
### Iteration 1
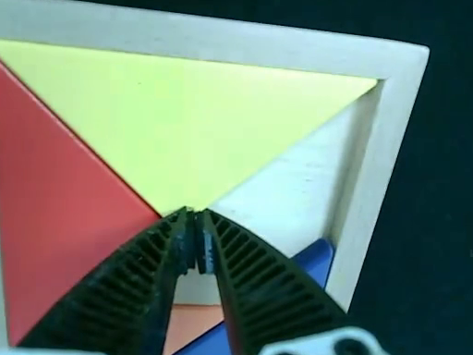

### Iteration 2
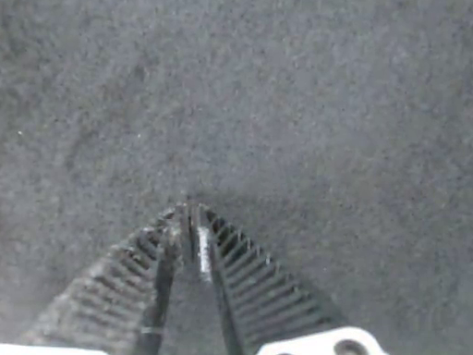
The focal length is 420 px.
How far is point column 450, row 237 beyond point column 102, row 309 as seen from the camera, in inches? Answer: 2.1
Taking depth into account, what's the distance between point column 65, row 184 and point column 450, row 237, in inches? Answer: 4.8
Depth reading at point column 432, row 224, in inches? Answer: 5.4
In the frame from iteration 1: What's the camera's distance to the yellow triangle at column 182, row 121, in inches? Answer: 5.5
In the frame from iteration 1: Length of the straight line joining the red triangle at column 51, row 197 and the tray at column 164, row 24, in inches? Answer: 2.8
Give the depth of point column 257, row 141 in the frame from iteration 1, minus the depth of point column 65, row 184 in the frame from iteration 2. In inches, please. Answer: 0.9
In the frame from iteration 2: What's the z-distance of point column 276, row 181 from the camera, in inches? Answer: 5.1
